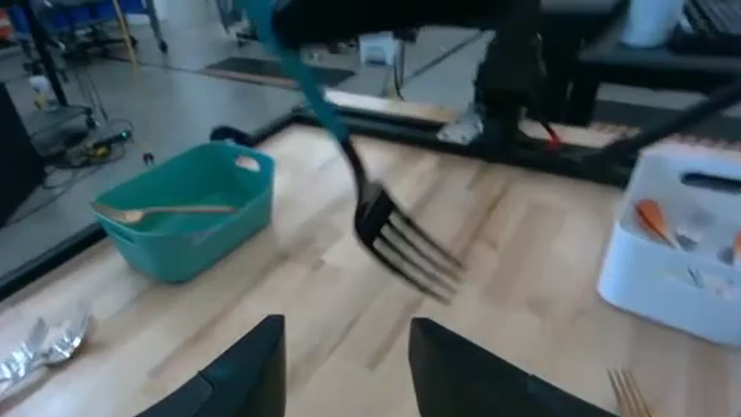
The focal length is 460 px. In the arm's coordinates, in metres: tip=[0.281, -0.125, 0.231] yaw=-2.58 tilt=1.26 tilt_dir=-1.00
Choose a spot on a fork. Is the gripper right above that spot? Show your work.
Fork: at (634, 407)
Going straight down, the gripper lands: below the picture
Gap right in the picture ≈ 0.240 m
Gap up in the picture ≈ 0.132 m
Picture right, in the arm's axes = (cos(yaw), sin(yaw)) = (cos(-2.58), sin(-2.58)) = (-0.846, -0.533)
Picture up, in the arm's axes = (-sin(yaw), cos(yaw)) = (0.533, -0.846)
Move = gap right × picture right + gap up × picture up = 0.240 × (-0.846, -0.533) + 0.132 × (0.533, -0.846) = (-0.133, -0.240) m
New position = tip + move = (0.281, -0.125) + (-0.133, -0.240) = (0.148, -0.365) m
Distance to move = √((-0.133)² + (-0.240)²) = 0.274 m
Lined up (within 0.02 m)? 0.274 ≥ 0.02, so no
